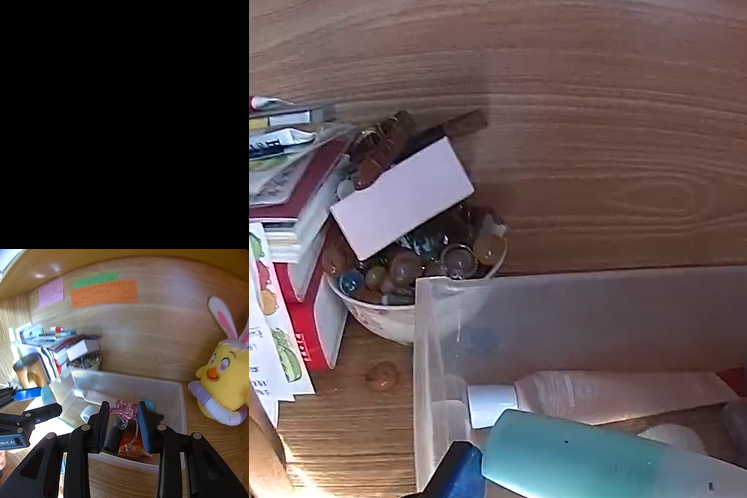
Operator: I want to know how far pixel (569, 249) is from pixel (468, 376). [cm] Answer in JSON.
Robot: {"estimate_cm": 14.7}
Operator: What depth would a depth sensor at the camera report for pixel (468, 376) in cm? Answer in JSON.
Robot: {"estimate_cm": 23.2}
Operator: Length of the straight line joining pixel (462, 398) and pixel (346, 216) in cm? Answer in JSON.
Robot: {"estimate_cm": 11.0}
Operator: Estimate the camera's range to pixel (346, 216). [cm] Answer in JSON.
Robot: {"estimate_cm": 24.0}
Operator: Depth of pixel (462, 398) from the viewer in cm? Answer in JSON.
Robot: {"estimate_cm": 21.9}
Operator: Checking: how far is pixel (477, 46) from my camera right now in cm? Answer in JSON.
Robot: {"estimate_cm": 27.7}
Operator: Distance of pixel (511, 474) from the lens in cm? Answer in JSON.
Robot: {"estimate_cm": 10.5}
